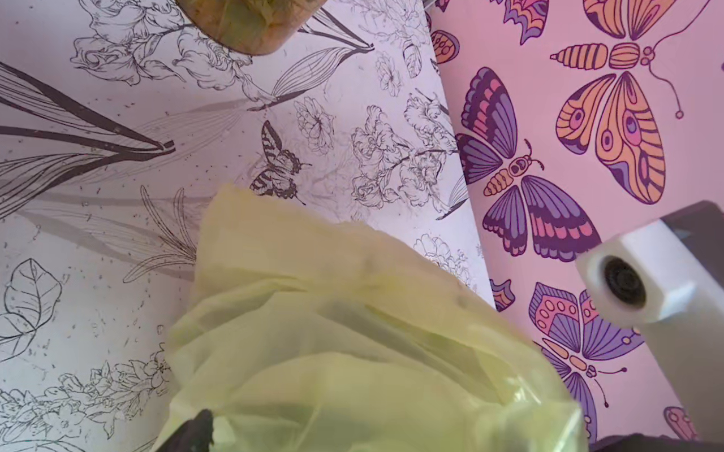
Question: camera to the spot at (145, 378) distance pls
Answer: I'd estimate 0.273 m.

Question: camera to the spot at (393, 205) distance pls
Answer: I'd estimate 0.502 m.

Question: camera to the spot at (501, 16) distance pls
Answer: I'd estimate 0.614 m.

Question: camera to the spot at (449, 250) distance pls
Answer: I'd estimate 0.563 m.

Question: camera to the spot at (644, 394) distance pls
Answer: I'd estimate 0.517 m.

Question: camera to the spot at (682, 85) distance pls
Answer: I'd estimate 0.463 m.

